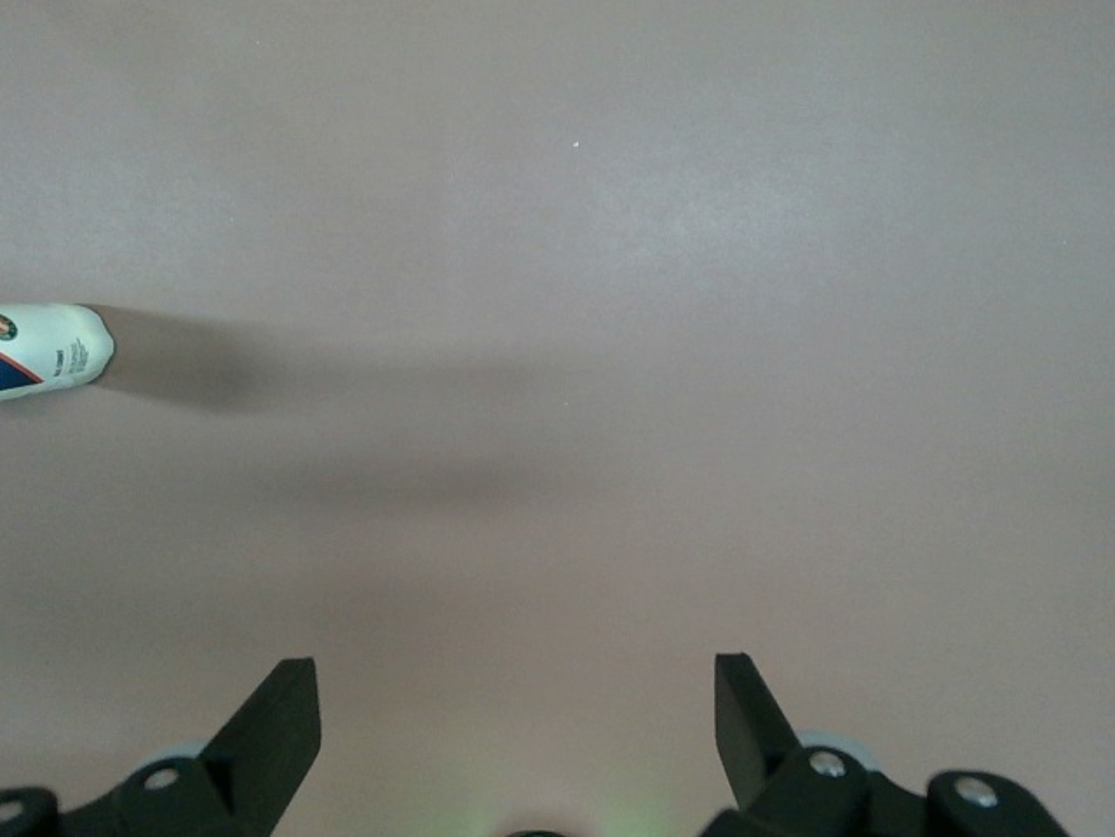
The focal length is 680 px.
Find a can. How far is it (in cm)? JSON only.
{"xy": [56, 347], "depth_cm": 52.3}
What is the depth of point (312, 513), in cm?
62.9
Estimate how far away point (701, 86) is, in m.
0.54
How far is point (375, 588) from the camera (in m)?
0.64
